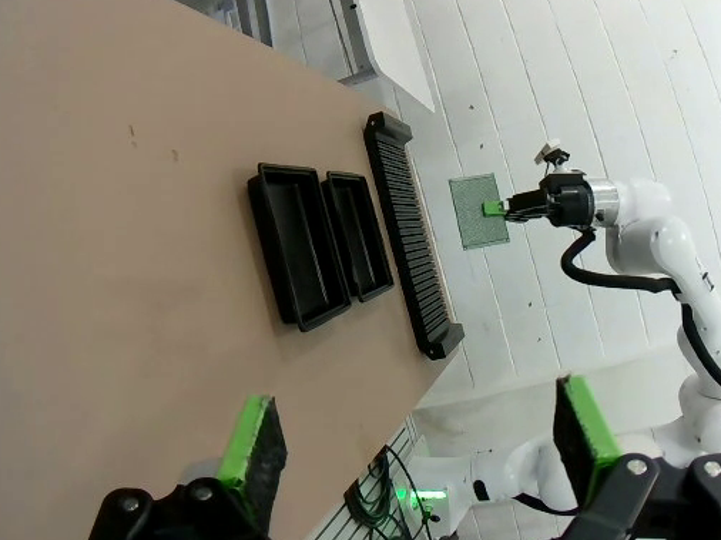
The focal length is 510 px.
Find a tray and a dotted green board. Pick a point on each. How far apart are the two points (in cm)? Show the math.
Tray: pixel (322, 282), depth ~ 65.8 cm
Dotted green board: pixel (480, 230), depth ~ 82.0 cm
Offset in the image plane ~ 23.1 cm
Depth offset = 82.0 - 65.8 = 16.2 cm
Straight-line distance = sqrt(offset in the image plane**2 + depth offset**2) = sqrt(23.1**2 + 16.2**2) = 28.2 cm
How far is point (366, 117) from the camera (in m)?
1.003
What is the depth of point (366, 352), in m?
0.731
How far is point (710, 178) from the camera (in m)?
1.891
